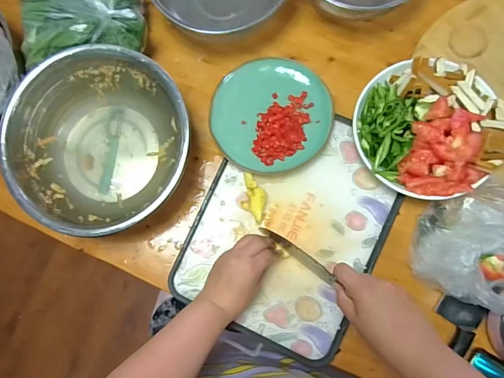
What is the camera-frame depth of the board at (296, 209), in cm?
59.0
